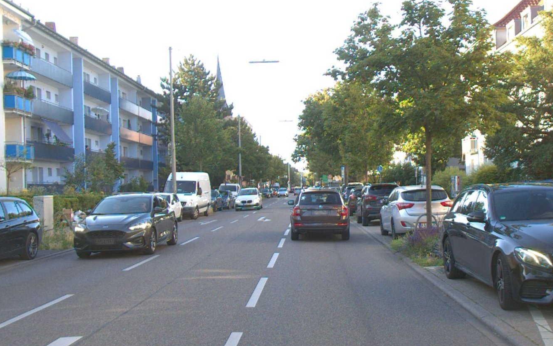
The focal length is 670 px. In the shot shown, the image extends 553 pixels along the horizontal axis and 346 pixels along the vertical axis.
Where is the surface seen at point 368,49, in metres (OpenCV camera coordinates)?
(2.32, -2.99, 17.04)

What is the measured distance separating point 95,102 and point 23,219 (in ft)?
159

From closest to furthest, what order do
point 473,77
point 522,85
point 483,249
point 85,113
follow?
point 483,249 → point 473,77 → point 522,85 → point 85,113

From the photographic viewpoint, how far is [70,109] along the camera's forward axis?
54.7 m

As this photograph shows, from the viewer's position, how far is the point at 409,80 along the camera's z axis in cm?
1584

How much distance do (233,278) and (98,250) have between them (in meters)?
6.00

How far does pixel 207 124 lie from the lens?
45143 mm

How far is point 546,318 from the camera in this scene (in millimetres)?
7282

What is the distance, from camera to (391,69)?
17.0 meters

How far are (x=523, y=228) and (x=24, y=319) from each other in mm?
6225

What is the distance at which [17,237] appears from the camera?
1539cm

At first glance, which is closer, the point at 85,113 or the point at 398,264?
the point at 398,264

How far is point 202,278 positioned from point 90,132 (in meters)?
51.7

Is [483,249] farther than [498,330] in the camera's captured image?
Yes

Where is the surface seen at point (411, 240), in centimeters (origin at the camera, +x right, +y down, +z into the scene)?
(301, 144, 1482)

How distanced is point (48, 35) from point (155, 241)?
37697mm

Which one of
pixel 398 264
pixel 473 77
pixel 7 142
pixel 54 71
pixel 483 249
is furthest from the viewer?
pixel 54 71

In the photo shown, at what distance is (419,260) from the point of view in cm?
1361

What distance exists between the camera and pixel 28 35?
4873cm

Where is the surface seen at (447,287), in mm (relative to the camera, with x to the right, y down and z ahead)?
(2572, 1635, 9954)

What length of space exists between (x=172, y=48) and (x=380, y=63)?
23778mm

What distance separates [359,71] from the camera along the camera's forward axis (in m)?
16.4

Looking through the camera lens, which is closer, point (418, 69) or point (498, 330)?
point (498, 330)
